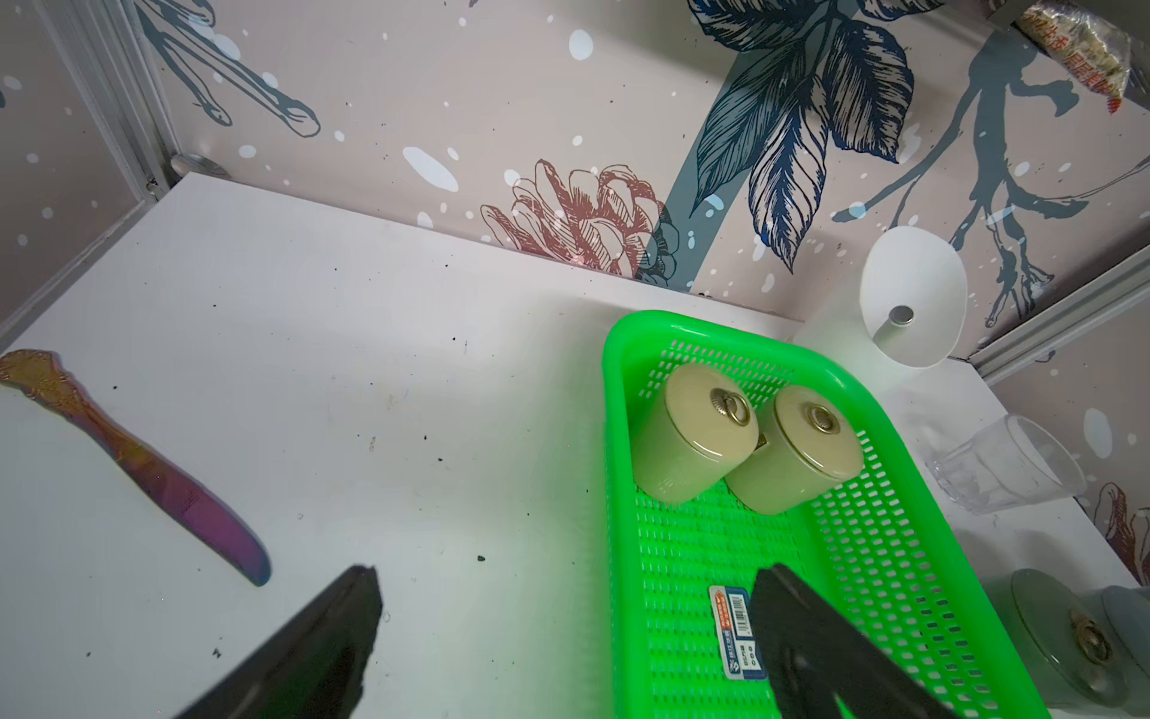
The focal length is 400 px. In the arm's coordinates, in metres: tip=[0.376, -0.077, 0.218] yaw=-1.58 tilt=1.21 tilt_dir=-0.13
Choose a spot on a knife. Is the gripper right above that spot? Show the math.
Knife: at (143, 472)
Where the gripper would land: (465, 671)
Gap right in the picture ≈ -0.213 m
Gap up in the picture ≈ 0.089 m
Picture right, in the arm's axes = (cos(yaw), sin(yaw)) = (cos(-1.58), sin(-1.58)) = (-0.009, -1.000)
Picture up, in the arm's axes = (-sin(yaw), cos(yaw)) = (1.000, -0.009)
Move = gap right · picture right + gap up · picture up = -0.213 · (-0.009, -1.000) + 0.089 · (1.000, -0.009) = (0.091, 0.212) m
Goal = tip + move = (0.376, -0.077) + (0.091, 0.212) = (0.467, 0.135) m
Length of the move = √(0.091² + 0.212²) = 0.231 m
Lined up (within 0.02 m)? 0.231 ≥ 0.02, so no
